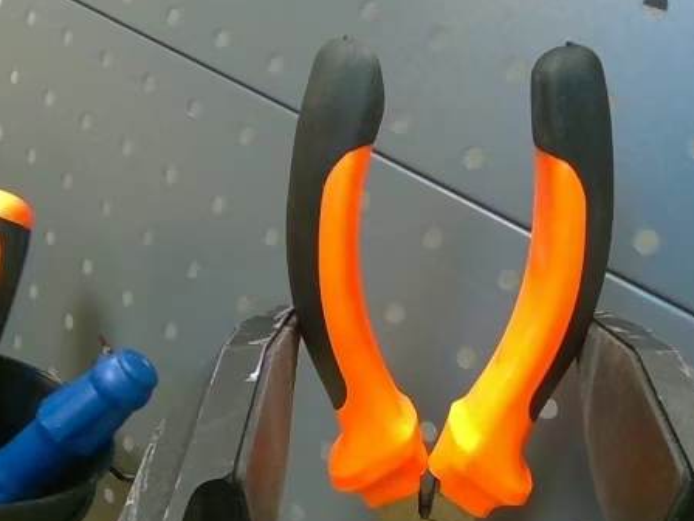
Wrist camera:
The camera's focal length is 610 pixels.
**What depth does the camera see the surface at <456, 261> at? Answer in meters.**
0.172 meters.

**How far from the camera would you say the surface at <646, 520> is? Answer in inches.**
3.5 inches.

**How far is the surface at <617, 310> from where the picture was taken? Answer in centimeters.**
15.0 centimeters.

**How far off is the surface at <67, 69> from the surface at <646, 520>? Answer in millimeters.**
258 millimeters.

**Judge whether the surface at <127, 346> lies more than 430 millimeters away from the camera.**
No.

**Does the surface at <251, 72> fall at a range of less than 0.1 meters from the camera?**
No.

